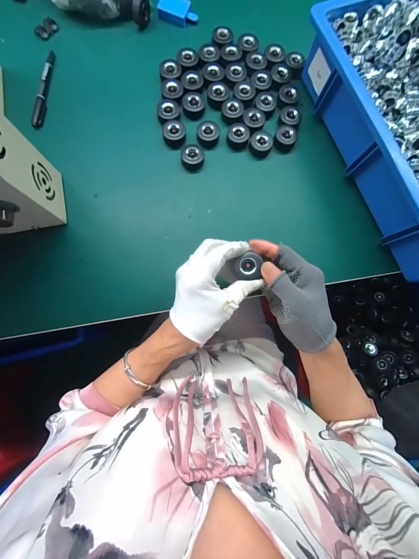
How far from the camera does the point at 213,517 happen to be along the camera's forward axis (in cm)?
17.8

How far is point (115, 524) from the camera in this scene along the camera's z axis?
17.3cm

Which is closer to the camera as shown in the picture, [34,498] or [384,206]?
[34,498]

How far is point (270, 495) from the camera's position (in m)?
0.193

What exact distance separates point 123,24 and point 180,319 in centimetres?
53.3

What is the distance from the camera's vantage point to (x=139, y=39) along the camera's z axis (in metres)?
0.417

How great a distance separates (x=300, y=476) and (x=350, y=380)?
163 mm

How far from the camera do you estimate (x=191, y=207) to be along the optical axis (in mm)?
380

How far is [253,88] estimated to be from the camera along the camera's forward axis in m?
0.396

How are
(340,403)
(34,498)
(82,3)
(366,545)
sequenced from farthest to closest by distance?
1. (82,3)
2. (340,403)
3. (34,498)
4. (366,545)

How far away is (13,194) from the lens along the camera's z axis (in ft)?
0.905

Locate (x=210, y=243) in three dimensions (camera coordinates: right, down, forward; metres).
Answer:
(0.001, -0.045, 0.293)

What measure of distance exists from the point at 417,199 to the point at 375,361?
423 millimetres

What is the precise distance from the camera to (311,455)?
0.246 metres

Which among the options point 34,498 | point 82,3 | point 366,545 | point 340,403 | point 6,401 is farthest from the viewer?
point 6,401

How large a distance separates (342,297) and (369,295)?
0.259ft

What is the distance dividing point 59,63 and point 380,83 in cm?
52.4

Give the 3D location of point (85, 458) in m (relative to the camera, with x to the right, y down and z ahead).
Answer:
(-0.123, 0.178, 0.231)

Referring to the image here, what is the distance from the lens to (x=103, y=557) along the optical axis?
0.156 metres

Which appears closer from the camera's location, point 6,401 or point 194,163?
point 194,163

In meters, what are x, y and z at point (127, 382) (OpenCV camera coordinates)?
(-0.112, 0.141, 0.319)

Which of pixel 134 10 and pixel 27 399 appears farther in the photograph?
pixel 27 399

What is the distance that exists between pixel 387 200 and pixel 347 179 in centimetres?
7.7
